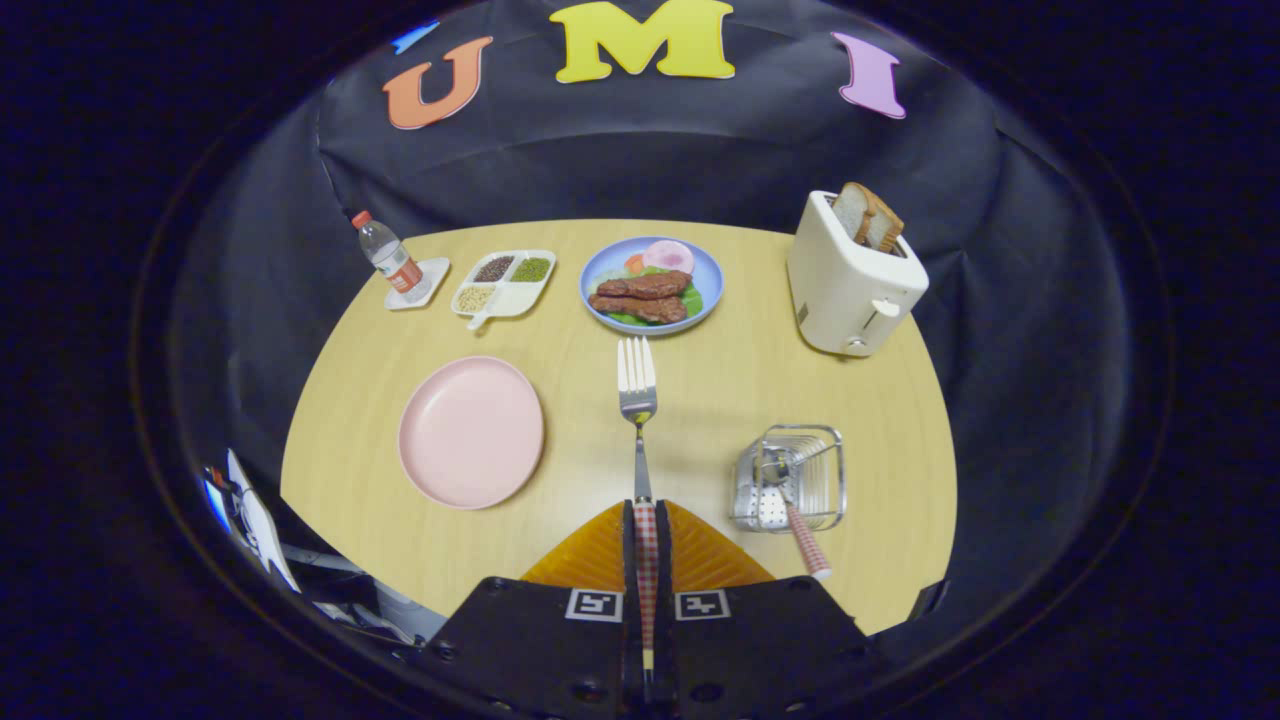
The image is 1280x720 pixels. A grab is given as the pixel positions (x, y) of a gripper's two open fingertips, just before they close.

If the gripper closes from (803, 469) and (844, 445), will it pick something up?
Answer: Yes

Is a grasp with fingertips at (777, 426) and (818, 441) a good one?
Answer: No

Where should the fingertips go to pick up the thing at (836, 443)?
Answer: [[803, 492], [848, 464]]

